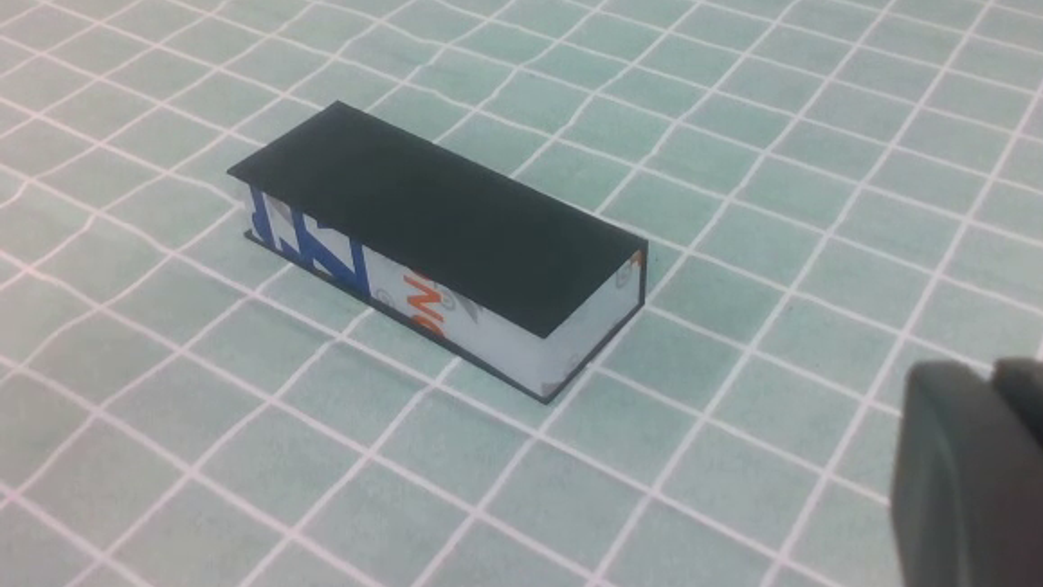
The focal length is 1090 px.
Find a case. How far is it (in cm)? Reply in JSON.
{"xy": [436, 247], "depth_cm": 43.2}
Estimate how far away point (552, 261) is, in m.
0.426
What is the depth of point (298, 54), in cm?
61.4
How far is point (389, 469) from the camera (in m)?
0.397
